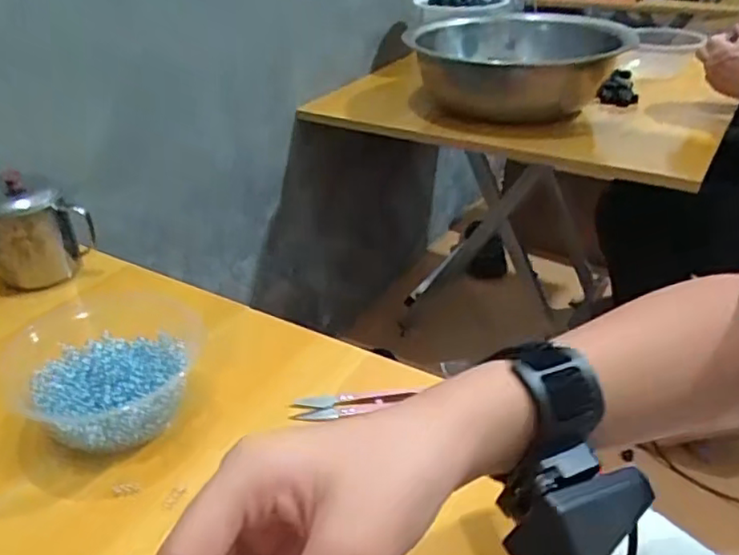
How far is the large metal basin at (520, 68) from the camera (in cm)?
99.4
